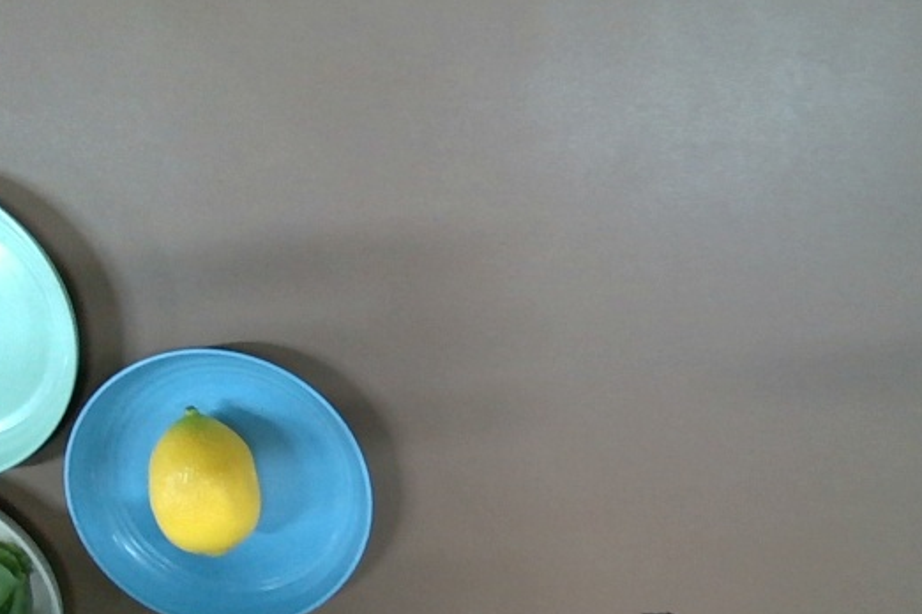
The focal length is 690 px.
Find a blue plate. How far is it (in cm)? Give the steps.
Pixel: (302, 551)
Edges: (66, 489), (370, 489)
Apparent size = 370 - 66 = 304 px
Actual size ~ 19.4 cm
Depth = focal length * actual size / apparent size = 690 * 19.4 / 304 = 44.0 cm
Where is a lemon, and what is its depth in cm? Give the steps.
Pixel: (205, 496)
Edges: (157, 441), (249, 533)
Apparent size = sqrt((249 - 157)**2 + (533 - 441)**2) = 130 px
Actual size ~ 7.8 cm
Depth = focal length * actual size / apparent size = 690 * 7.8 / 130 = 41.4 cm
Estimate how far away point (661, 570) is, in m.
0.48
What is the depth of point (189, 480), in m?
0.39
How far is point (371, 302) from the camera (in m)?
0.43
